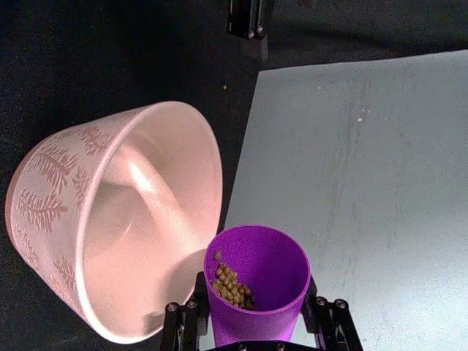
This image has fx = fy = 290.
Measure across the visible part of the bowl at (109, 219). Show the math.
Physical span ≈ 12.4 cm
Opposite edges: (51, 287), (206, 121)
Apparent span = √((206 - 51)² + (287 - 121)²) = 227 px
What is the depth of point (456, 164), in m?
0.642
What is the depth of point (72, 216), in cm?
11.5
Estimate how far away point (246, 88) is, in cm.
46.4
